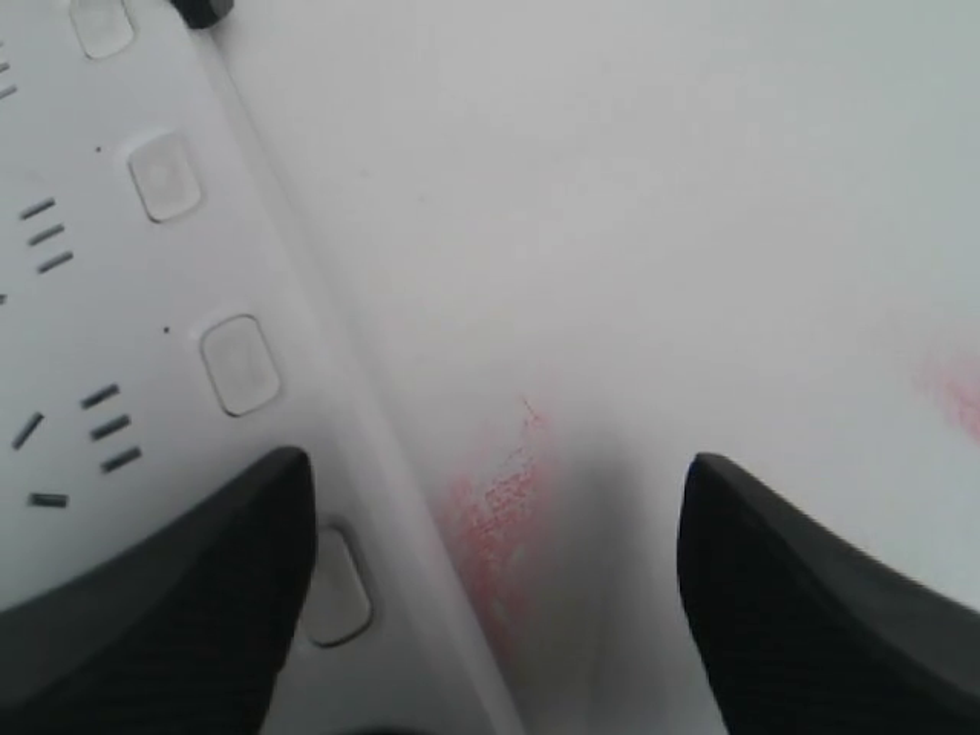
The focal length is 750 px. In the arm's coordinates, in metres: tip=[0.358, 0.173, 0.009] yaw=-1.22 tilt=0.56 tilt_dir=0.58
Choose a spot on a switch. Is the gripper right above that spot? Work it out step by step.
Switch: at (334, 584)
Spot straight below the gripper: (514, 537)
Gap right in the picture ≈ -0.028 m
Gap up in the picture ≈ -0.006 m
Picture right, in the arm's axes = (cos(yaw), sin(yaw)) = (cos(-1.22), sin(-1.22)) = (0.344, -0.939)
Picture up, in the arm's axes = (-sin(yaw), cos(yaw)) = (0.939, 0.344)
Move = gap right * picture right + gap up * picture up = -0.028 * (0.344, -0.939) + (-0.006) * (0.939, 0.344) = (-0.015, 0.024) m
Target = tip + move = (0.358, 0.173) + (-0.015, 0.024) = (0.343, 0.197) m
Length of the move = sqrt((-0.015)^2 + 0.024^2) = 0.028 m
Lined up (within 0.02 m)? 0.028 >= 0.02, so no
